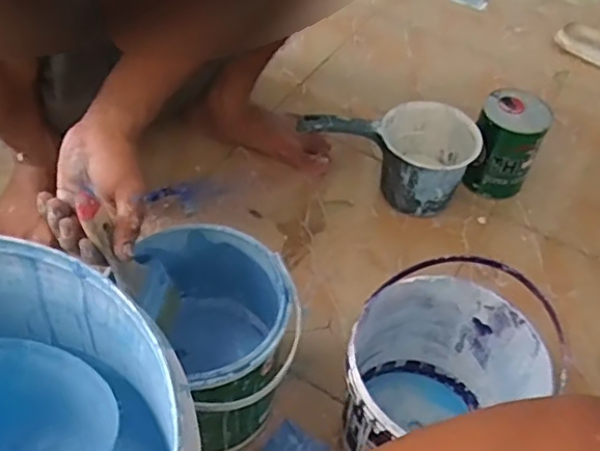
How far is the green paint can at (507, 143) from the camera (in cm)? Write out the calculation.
Opposite edges: (528, 92), (478, 194)
Actual span: about 17.2 cm
Span in pixels = sqrt((528 - 478)^2 + (194 - 92)^2) = 114 px
Focal length: about 630 px
Distance = focal length * actual span / span in pixels = 630 * 17.2 / 114 = 95.1 cm
